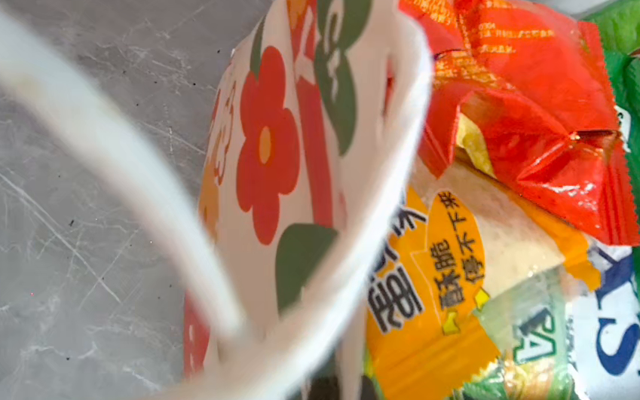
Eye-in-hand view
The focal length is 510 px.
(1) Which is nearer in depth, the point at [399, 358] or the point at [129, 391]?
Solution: The point at [399, 358]
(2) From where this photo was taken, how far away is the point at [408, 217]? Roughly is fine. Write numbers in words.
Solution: Thirteen centimetres
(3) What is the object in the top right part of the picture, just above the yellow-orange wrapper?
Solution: It is a shiny red plastic packet.
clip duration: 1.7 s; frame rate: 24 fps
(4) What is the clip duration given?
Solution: 1.7 s
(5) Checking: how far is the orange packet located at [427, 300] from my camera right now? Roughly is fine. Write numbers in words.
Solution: Twelve centimetres
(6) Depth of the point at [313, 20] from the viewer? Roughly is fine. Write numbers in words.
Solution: Ten centimetres
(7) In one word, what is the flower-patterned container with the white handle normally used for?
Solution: Carrying
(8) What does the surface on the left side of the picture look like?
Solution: It is a grey, marble-like surface with pale veins.
